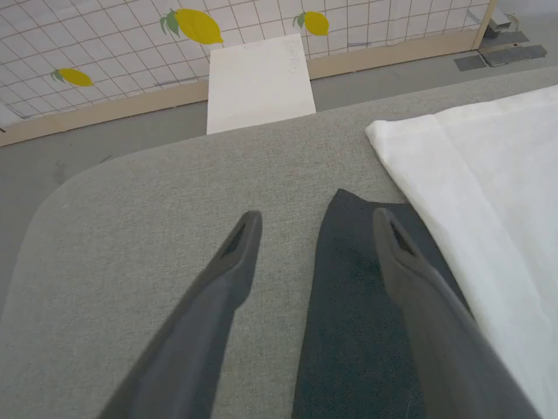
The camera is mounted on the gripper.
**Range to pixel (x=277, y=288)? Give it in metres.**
0.201 m

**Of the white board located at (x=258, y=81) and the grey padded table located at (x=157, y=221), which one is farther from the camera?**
the white board

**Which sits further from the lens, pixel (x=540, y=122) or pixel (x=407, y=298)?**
pixel (x=540, y=122)

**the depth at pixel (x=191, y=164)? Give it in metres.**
0.277 m

